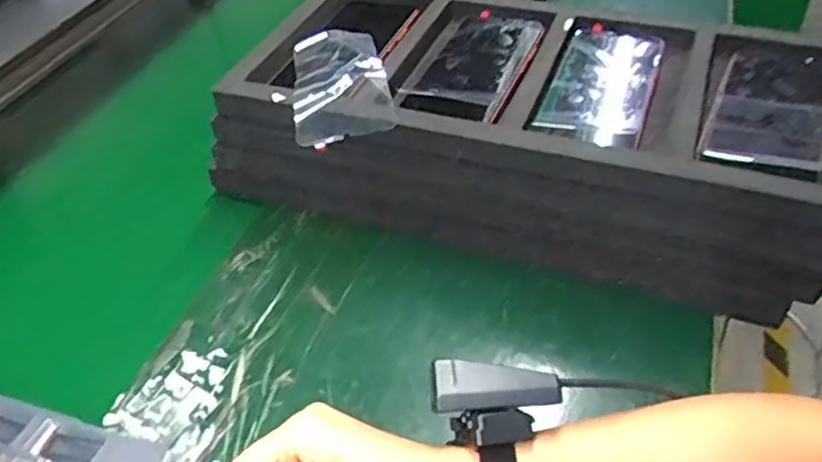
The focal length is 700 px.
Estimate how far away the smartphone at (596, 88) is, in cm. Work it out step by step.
Edge pixels: (610, 30), (583, 141)
Actual size parallel to the image plane ≈ 9.0 cm
Apparent size = √((610 − 583)² + (141 − 30)²) = 114 px
Depth = focal length × actual size / apparent size = 700 × 9.0 / 114 = 55.3 cm
